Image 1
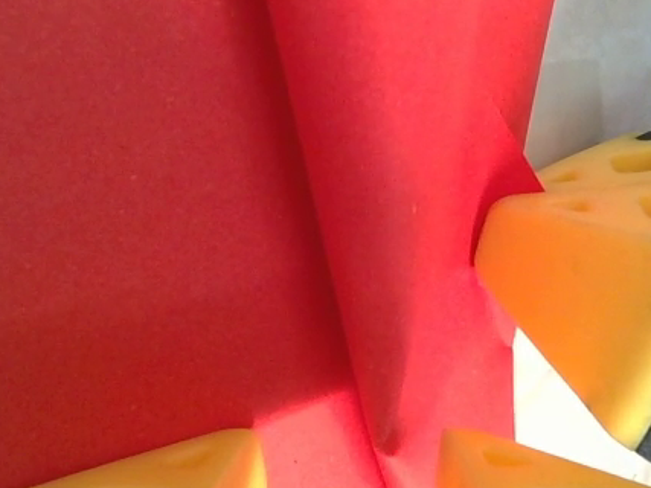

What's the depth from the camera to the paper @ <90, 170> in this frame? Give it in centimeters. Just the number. 6.9
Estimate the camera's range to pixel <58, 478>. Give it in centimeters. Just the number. 7.4
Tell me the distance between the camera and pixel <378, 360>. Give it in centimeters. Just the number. 10.0
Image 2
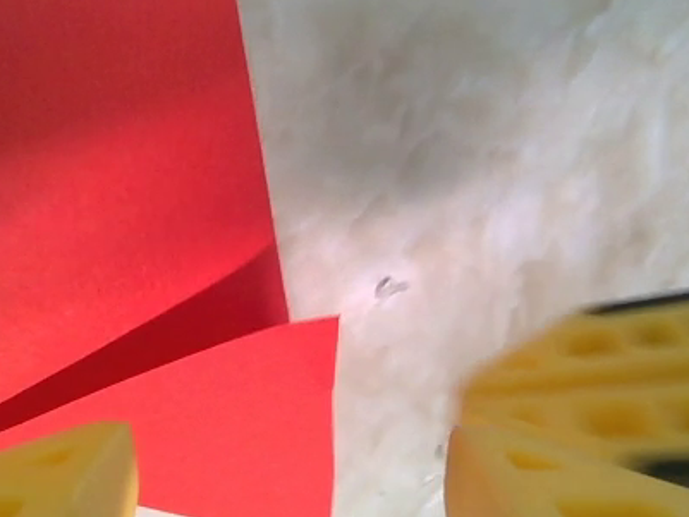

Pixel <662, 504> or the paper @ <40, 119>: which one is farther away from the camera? paper @ <40, 119>
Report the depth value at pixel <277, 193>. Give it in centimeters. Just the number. 18.5
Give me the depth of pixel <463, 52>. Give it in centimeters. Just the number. 22.9
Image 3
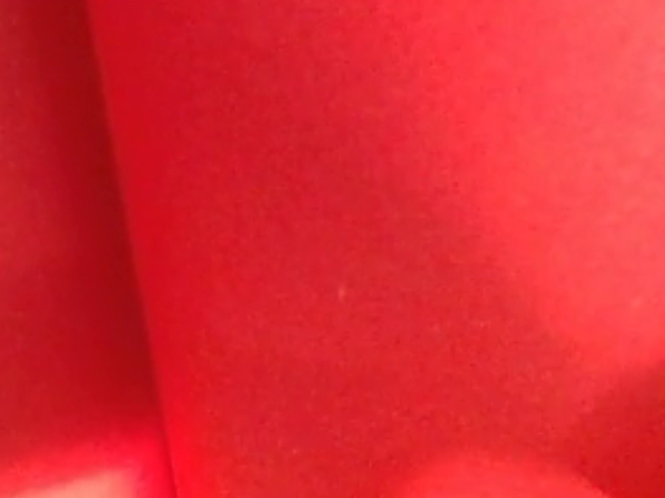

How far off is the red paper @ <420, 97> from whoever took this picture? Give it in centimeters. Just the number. 8.4
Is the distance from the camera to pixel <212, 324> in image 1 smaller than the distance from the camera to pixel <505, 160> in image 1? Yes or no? Yes
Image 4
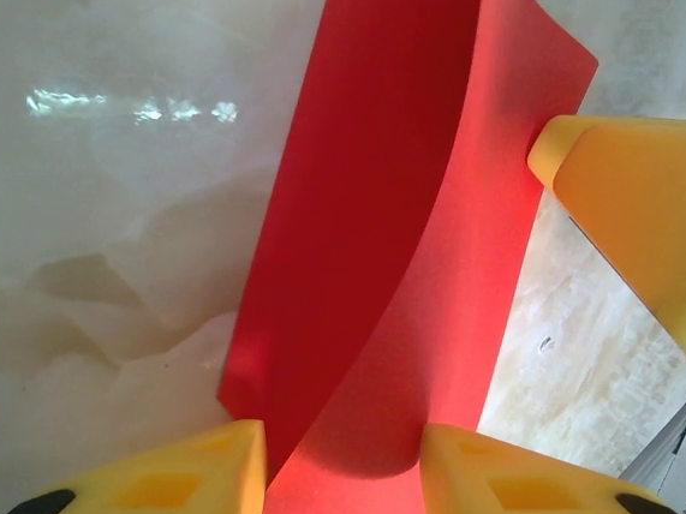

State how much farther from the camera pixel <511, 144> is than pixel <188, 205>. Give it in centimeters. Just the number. 4.7
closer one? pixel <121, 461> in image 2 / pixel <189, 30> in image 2 pixel <121, 461> in image 2
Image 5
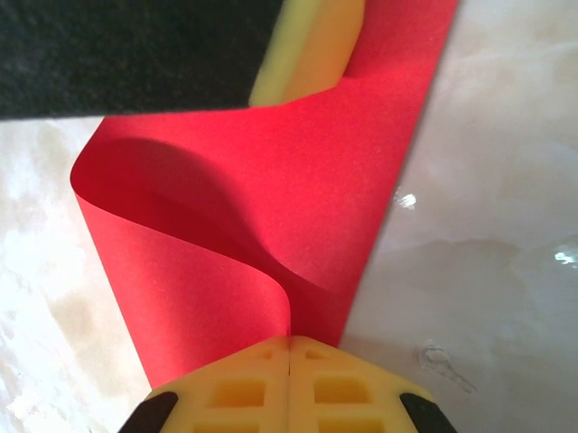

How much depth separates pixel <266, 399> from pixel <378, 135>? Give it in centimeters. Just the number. 2.0
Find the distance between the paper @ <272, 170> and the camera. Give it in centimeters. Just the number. 9.4
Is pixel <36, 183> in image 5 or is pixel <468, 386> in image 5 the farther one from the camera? pixel <36, 183> in image 5
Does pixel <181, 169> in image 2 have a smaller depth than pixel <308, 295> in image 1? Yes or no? No
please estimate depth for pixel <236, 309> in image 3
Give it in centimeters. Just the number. 9.1
